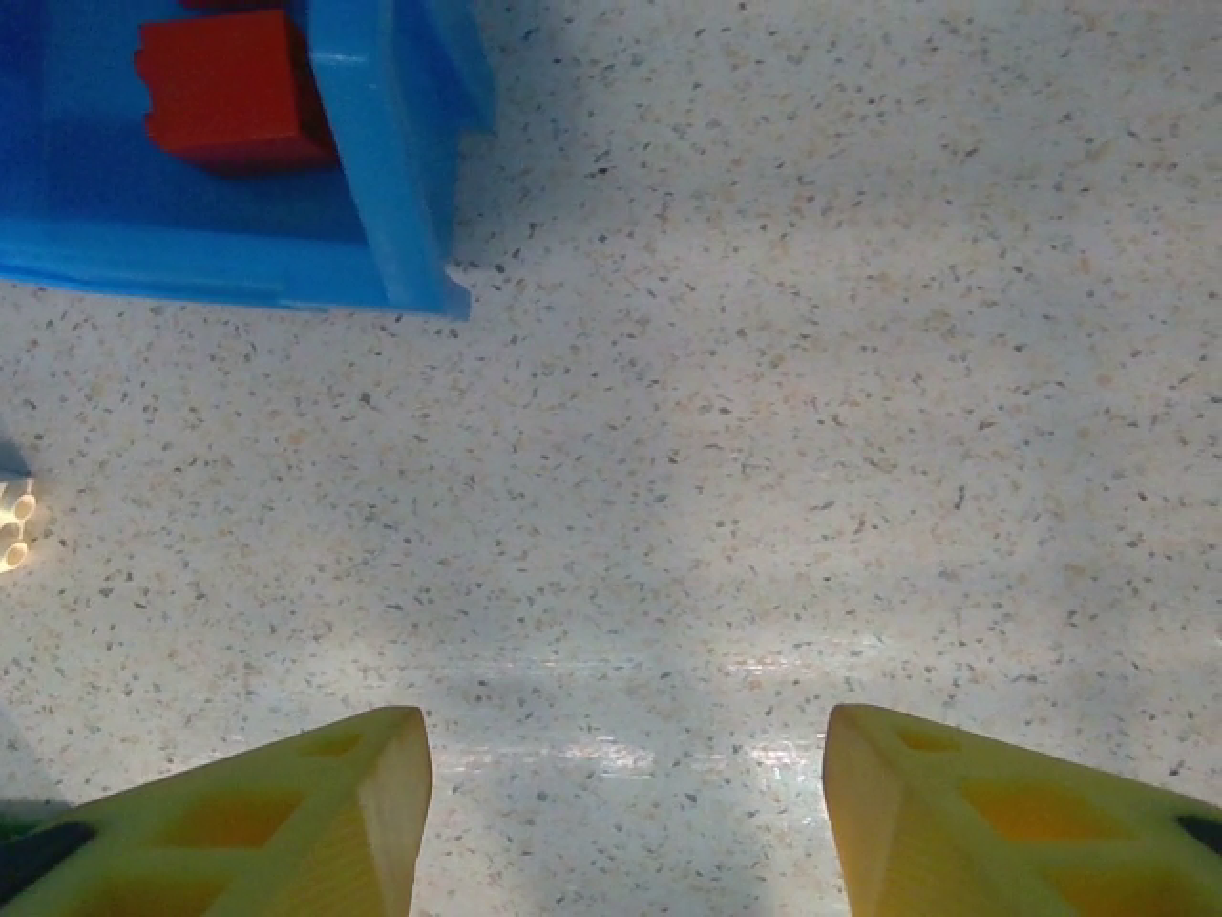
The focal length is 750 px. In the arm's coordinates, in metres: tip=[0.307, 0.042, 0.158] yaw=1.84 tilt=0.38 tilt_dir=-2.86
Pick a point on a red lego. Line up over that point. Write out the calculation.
Red lego: at (231, 85)
Spot straight below the gripper: (624, 539)
Gap right in the picture: about -0.102 m
Gap up in the picture: about 0.128 m
Picture right, in the arm's axes = (cos(yaw), sin(yaw)) = (cos(1.84), sin(1.84)) = (-0.266, 0.964)
Picture up, in the arm's axes = (-sin(yaw), cos(yaw)) = (-0.964, -0.266)
Move = gap right * picture right + gap up * picture up = -0.102 * (-0.266, 0.964) + 0.128 * (-0.964, -0.266) = (-0.096, -0.132) m
Target = tip + move = (0.307, 0.042) + (-0.096, -0.132) = (0.211, -0.090) m
Distance to move = sqrt((-0.096)^2 + (-0.132)^2) = 0.163 m
Already lined up (within 0.02 m)? 0.163 >= 0.02, so no
